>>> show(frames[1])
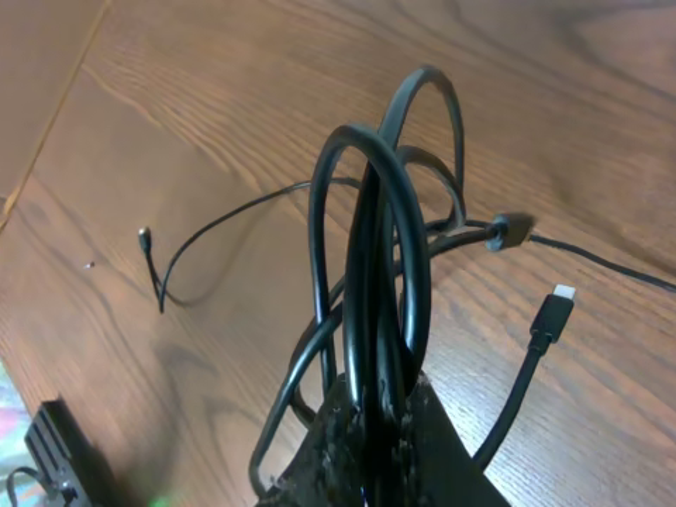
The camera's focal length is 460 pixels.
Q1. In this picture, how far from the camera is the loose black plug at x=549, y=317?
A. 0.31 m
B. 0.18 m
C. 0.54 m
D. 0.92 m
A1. A. 0.31 m

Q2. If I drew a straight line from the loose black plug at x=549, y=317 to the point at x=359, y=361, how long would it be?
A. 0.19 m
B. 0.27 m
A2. B. 0.27 m

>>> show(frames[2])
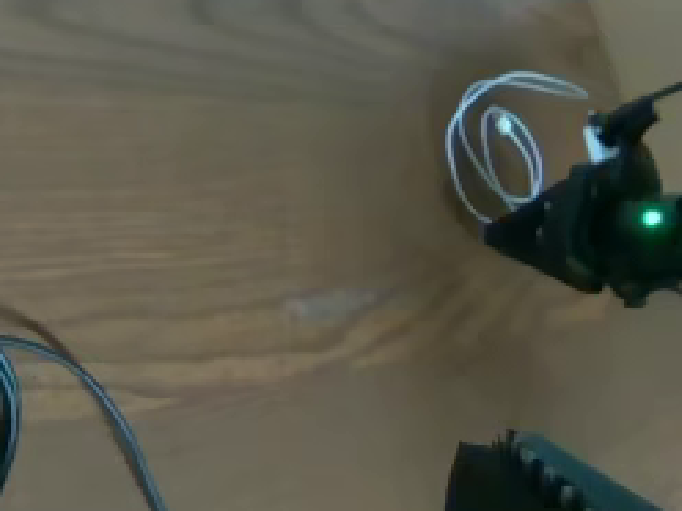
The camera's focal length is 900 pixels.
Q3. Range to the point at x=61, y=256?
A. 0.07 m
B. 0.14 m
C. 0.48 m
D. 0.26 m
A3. C. 0.48 m

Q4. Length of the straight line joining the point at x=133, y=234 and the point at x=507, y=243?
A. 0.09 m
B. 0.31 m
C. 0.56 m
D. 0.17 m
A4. B. 0.31 m

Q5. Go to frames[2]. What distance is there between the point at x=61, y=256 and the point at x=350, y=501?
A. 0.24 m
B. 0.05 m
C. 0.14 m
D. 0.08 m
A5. A. 0.24 m

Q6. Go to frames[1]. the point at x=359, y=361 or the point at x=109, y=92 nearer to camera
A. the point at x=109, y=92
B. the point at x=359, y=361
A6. B. the point at x=359, y=361

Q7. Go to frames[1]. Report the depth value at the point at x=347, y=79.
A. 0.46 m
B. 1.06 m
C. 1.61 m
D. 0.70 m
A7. A. 0.46 m

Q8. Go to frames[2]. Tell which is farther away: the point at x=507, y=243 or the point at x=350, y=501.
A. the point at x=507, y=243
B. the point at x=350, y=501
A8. A. the point at x=507, y=243

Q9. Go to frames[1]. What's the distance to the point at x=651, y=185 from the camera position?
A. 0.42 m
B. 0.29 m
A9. B. 0.29 m

